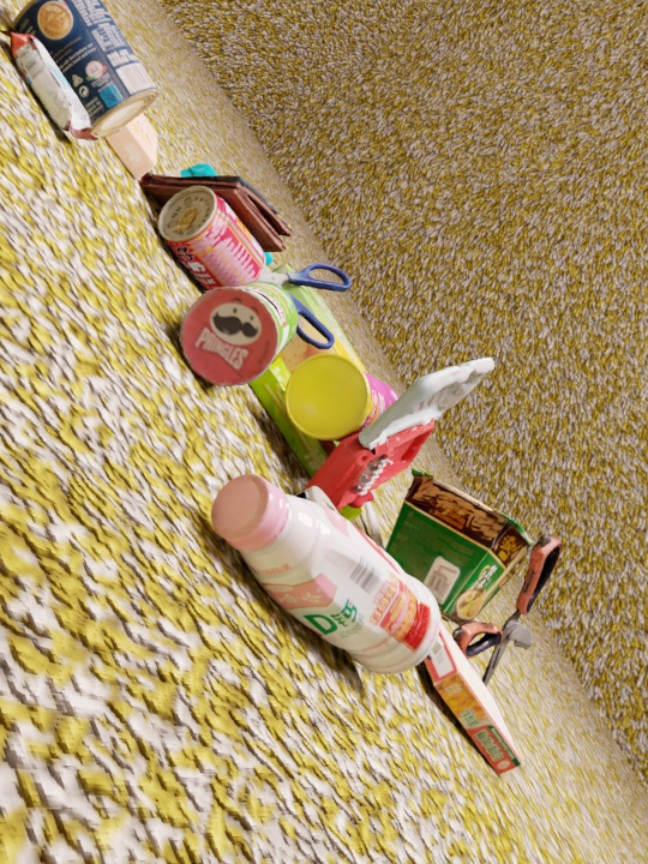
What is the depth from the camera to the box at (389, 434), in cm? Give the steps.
Edges: (327, 498), (485, 357)
Physical size across the view ~ 17.9 cm
Apparent size = sqrt((485 - 327)**2 + (498 - 357)**2) = 212 px
Focal length ~ 1100 px
Distance = focal length * physical size / apparent size = 1100 * 17.9 / 212 = 92.9 cm
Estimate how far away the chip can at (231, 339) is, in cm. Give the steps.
Edges: (179, 335), (295, 335)
Physical size across the view ~ 9.5 cm
Apparent size = 295 - 179 = 116 px
Distance = focal length * physical size / apparent size = 1100 * 9.5 / 116 = 90.1 cm
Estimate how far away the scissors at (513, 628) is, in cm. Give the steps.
Edges: (562, 544), (462, 650)
Physical size across the view ~ 14.2 cm
Apparent size = sqrt((562 - 462)**2 + (650 - 544)**2) = 146 px
Distance = focal length * physical size / apparent size = 1100 * 14.2 / 146 = 107.0 cm
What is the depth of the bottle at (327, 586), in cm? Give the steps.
Edges: (228, 482), (422, 661)
Physical size across the view ~ 16.0 cm
Apparent size = sqrt((422 - 228)**2 + (661 - 482)**2) = 264 px
Distance = focal length * physical size / apparent size = 1100 * 16.0 / 264 = 66.7 cm
